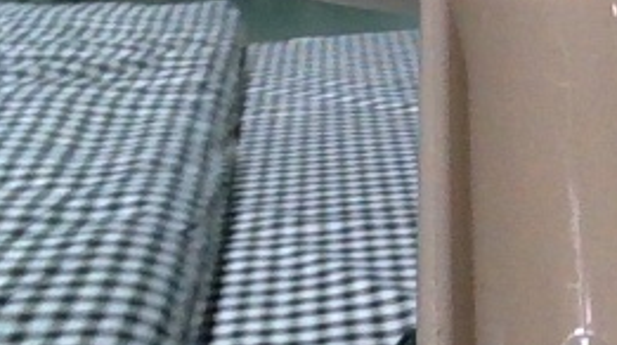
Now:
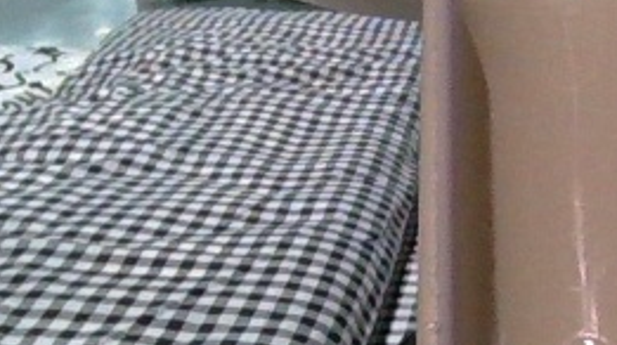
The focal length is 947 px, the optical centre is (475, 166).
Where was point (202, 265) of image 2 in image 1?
[2, 273]
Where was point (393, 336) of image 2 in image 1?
[223, 326]
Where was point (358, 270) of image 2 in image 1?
[178, 261]
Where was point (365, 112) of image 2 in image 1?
[164, 102]
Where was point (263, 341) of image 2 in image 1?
[84, 344]
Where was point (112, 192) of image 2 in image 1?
out of view
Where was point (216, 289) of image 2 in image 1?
[22, 296]
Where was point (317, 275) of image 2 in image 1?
[135, 270]
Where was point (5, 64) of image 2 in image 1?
out of view
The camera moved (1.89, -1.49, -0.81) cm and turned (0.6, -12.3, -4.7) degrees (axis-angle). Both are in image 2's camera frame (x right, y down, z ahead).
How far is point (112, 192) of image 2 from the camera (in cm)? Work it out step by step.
In image 1: out of view, so can't triangulate
Depth by eye ≈ 82.9 cm
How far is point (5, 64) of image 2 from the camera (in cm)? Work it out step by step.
In image 1: out of view, so can't triangulate
Depth by eye ≈ 135.0 cm
